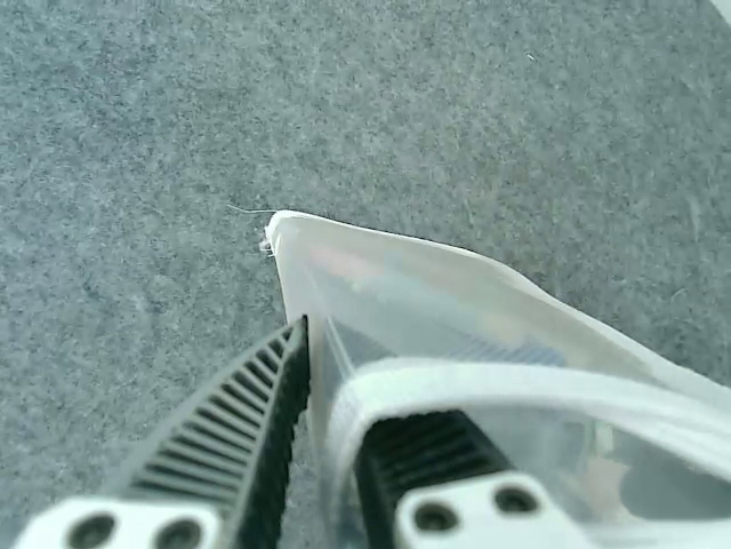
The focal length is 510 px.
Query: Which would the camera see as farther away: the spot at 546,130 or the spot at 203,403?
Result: The spot at 546,130
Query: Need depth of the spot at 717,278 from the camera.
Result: Roughly 12.7 inches
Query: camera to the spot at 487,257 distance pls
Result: Roughly 11.2 inches
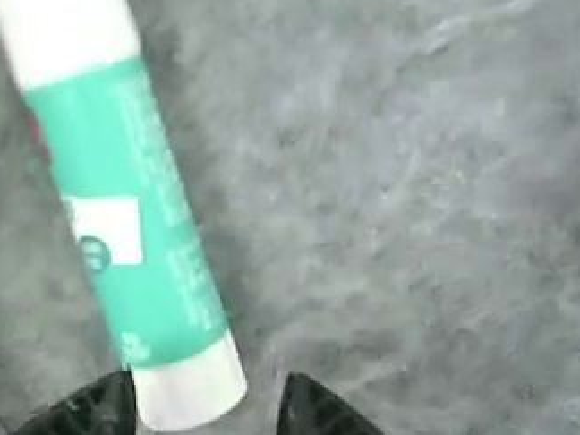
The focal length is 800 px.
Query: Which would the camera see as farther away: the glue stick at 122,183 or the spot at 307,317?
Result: The spot at 307,317
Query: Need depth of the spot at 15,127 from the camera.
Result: Roughly 5.4 inches
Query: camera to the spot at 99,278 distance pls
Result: Roughly 5.2 inches
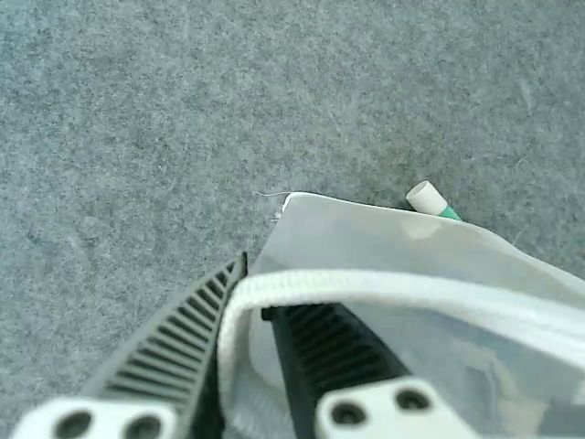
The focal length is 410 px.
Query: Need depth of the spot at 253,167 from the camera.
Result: Roughly 10.4 inches
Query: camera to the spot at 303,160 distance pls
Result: Roughly 10.5 inches
